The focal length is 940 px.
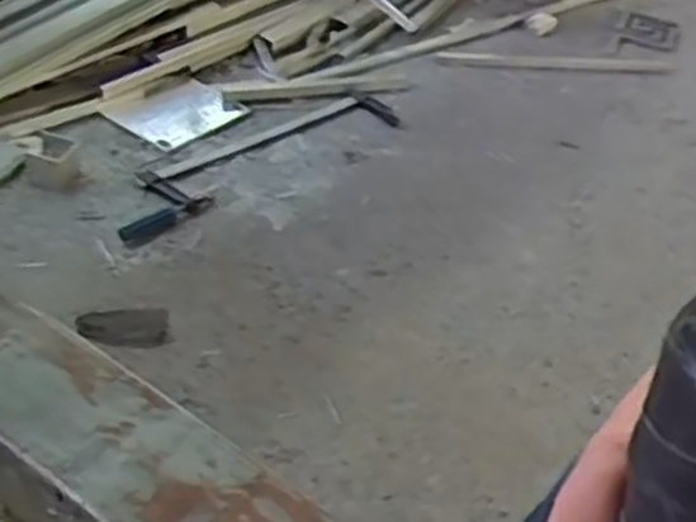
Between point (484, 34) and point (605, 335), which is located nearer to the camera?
point (605, 335)

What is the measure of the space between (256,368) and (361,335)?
0.16 metres

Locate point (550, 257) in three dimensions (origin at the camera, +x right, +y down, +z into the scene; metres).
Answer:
(0.314, -0.005, 1.467)

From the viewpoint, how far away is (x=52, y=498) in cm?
46.1

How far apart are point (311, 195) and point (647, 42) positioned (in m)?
1.06

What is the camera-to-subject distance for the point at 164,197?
1.38m

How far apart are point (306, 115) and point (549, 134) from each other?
47.2 centimetres

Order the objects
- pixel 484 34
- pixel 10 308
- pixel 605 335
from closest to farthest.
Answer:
pixel 10 308 → pixel 605 335 → pixel 484 34

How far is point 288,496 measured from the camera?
47.0cm

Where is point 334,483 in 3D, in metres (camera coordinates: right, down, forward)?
(-0.015, 0.243, 1.025)

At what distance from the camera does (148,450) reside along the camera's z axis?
1.558ft

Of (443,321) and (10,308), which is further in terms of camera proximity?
(443,321)

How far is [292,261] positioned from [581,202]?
58.4 cm

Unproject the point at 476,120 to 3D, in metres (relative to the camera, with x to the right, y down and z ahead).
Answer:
(0.238, -0.261, 1.755)

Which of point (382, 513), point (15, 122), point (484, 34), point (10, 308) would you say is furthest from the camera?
point (484, 34)

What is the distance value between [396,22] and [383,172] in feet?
1.90

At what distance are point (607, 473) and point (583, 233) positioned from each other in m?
1.41

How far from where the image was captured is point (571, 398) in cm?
119.0

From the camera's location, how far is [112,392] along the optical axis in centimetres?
50.6

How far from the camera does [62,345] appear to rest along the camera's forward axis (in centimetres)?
52.7

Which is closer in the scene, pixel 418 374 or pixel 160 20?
pixel 418 374

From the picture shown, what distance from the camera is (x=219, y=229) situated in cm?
135.5

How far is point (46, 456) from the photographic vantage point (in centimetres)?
46.8
